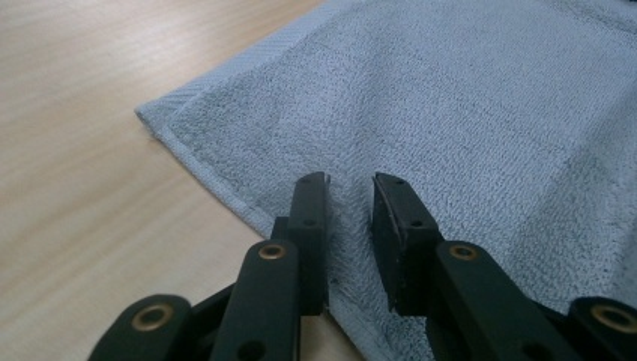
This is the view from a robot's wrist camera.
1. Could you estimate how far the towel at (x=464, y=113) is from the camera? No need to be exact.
0.16 m.
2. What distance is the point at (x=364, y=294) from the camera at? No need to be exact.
0.09 m.
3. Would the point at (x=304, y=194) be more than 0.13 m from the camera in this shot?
No.
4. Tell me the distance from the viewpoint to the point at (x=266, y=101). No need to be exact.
0.15 m.
